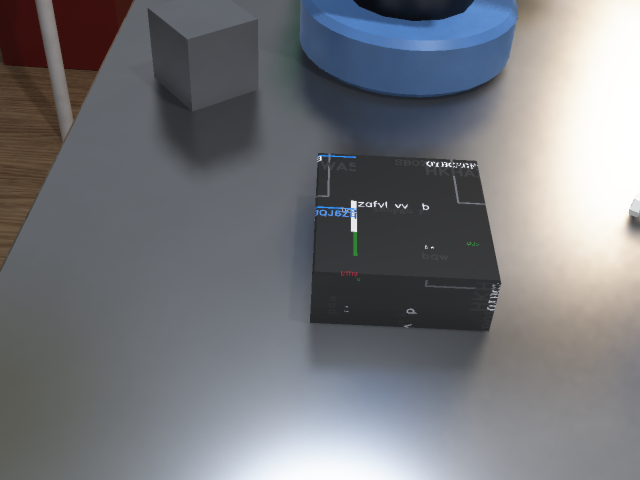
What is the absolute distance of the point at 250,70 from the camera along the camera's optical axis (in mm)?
455

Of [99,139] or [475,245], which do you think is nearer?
[475,245]

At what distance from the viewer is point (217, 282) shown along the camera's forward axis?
1.143 ft

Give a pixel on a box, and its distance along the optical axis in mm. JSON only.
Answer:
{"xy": [402, 244], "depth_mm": 329}

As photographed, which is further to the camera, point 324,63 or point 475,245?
point 324,63

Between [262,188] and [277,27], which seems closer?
[262,188]

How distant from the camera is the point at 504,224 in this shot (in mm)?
385

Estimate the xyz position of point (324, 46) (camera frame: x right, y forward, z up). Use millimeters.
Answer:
(3, 468, 109)

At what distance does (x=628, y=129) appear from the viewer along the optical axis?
17.77 inches

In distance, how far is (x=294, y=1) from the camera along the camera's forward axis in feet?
1.813

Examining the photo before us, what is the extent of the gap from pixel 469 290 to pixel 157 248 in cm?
13.7

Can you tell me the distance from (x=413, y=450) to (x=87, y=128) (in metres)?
0.246

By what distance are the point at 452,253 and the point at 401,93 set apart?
16.1 cm

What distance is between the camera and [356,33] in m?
0.451

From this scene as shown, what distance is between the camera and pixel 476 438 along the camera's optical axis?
29.4 centimetres

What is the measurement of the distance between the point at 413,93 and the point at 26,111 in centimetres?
143.5

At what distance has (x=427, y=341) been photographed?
12.93 inches

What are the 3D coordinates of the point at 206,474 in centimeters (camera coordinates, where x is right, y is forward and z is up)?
(-3.8, 27.9, -7.9)
